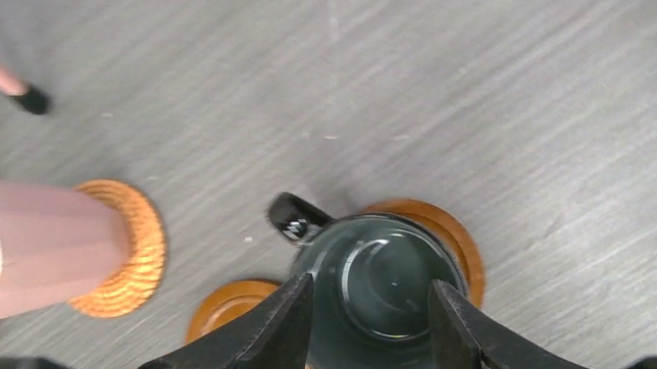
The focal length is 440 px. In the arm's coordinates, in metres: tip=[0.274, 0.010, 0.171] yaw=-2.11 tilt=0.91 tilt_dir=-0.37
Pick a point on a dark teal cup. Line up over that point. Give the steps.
Dark teal cup: at (374, 258)
Spot straight below the gripper: (417, 267)
Gap right in the picture: about -0.028 m
Gap up in the picture: about 0.006 m
Picture right, in the arm's axes = (cos(yaw), sin(yaw)) = (cos(-2.11), sin(-2.11)) = (-0.513, -0.858)
Picture up, in the arm's axes = (-sin(yaw), cos(yaw)) = (0.858, -0.513)
Move = gap right * picture right + gap up * picture up = -0.028 * (-0.513, -0.858) + 0.006 * (0.858, -0.513) = (0.020, 0.021) m
Goal = tip + move = (0.274, 0.010) + (0.020, 0.021) = (0.294, 0.031) m
Length of the move = sqrt(0.020^2 + 0.021^2) = 0.029 m
Lined up to begin with (within 0.02 m)? 0.029 >= 0.02, so no
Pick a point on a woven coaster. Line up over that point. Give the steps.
Woven coaster: at (125, 291)
Spot straight below the gripper: (417, 267)
Gap right in the picture: about -0.225 m
Gap up in the picture: about -0.022 m
Picture right, in the arm's axes = (cos(yaw), sin(yaw)) = (cos(-2.11), sin(-2.11)) = (-0.513, -0.858)
Picture up, in the arm's axes = (-sin(yaw), cos(yaw)) = (0.858, -0.513)
Move = gap right * picture right + gap up * picture up = -0.225 * (-0.513, -0.858) + (-0.022) * (0.858, -0.513) = (0.097, 0.204) m
Goal = tip + move = (0.274, 0.010) + (0.097, 0.204) = (0.371, 0.214) m
Length of the move = sqrt(0.097^2 + 0.204^2) = 0.226 m
Lined up to begin with (within 0.02 m)? 0.226 >= 0.02, so no
